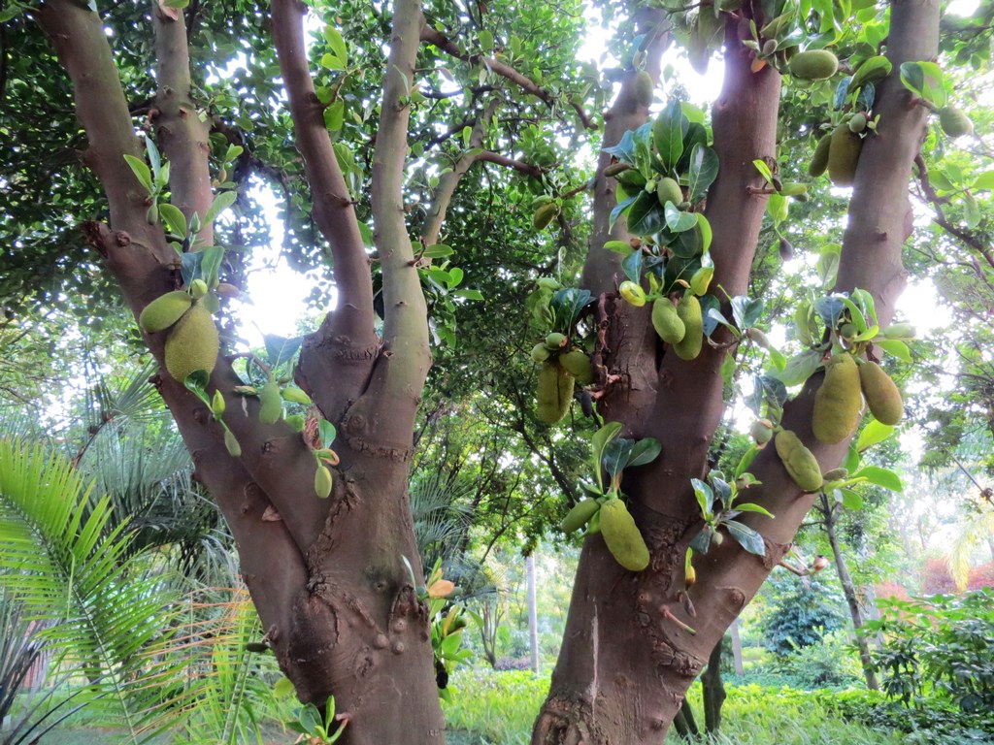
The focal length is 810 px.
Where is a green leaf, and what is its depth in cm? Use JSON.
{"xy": [602, 444], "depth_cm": 193.3}
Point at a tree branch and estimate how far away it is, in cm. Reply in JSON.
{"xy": [498, 70], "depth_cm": 343.4}
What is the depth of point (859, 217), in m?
1.925
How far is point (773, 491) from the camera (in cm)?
181.1
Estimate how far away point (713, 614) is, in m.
1.791
